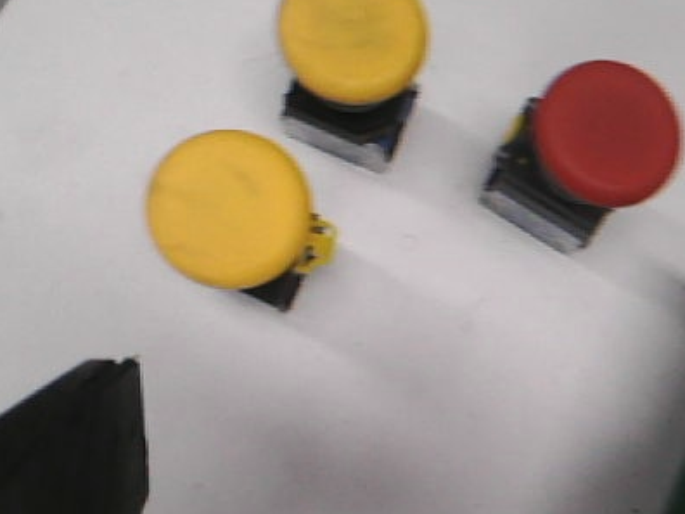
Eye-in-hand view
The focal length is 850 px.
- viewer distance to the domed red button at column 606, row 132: 8 in
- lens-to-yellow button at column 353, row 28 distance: 8 in
